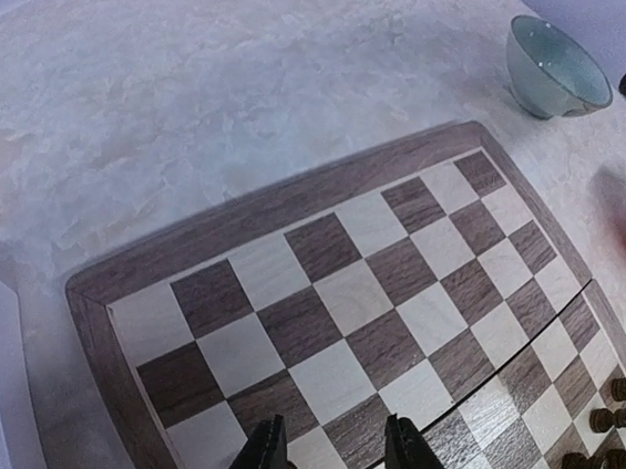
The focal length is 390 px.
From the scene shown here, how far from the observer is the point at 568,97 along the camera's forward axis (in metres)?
0.260

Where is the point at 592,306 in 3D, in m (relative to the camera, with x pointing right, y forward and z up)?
(0.184, 0.210, -0.047)

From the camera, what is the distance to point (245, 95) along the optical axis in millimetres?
267

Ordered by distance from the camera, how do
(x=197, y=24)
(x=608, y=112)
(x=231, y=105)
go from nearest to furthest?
(x=231, y=105)
(x=197, y=24)
(x=608, y=112)

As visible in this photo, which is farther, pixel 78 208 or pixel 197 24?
pixel 197 24

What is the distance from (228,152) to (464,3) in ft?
1.231

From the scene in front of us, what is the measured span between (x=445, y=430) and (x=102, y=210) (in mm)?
223

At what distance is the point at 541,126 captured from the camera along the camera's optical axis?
321 mm

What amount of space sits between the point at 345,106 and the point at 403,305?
0.159 m

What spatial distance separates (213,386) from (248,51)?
25.1cm

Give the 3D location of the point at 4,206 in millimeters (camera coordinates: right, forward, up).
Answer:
(-201, 200, 19)

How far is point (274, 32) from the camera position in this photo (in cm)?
30.6

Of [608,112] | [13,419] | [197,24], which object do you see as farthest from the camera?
[608,112]

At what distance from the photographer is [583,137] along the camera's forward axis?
13.08 inches

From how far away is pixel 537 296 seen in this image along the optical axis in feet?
0.675

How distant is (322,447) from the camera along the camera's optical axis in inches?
6.05

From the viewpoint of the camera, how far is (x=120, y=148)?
23.2 centimetres

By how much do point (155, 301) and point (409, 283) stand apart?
125 mm

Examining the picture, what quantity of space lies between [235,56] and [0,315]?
247 mm

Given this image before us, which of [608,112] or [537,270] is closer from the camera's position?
[537,270]

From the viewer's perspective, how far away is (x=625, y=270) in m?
0.264

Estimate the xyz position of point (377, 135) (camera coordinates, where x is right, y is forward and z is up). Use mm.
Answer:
(45, 271, 71)

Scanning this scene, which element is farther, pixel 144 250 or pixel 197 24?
pixel 197 24
